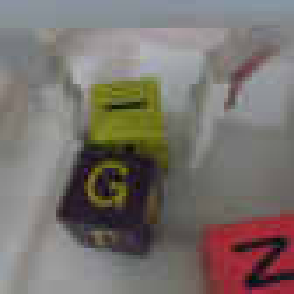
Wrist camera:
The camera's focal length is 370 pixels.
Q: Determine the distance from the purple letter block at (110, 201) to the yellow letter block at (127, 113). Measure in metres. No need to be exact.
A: 0.04 metres.
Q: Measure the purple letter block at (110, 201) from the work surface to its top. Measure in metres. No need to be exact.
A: 0.04 metres.
